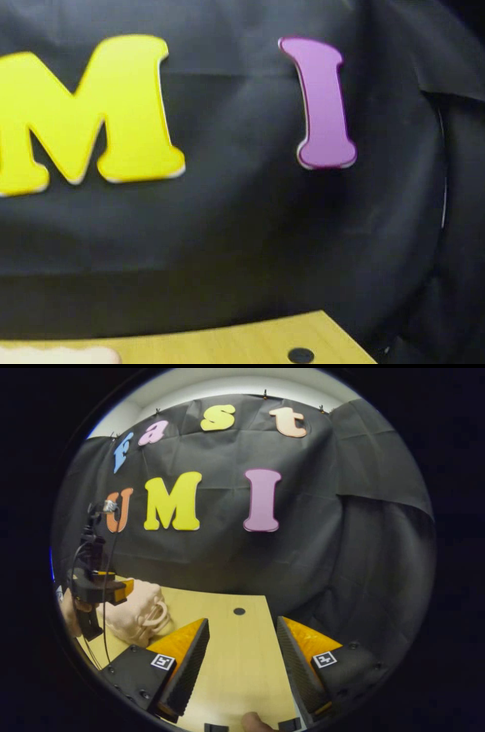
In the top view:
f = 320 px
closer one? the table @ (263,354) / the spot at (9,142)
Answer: spot at (9,142)
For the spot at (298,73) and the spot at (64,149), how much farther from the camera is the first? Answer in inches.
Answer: 6.0
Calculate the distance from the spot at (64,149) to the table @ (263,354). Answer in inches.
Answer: 19.9
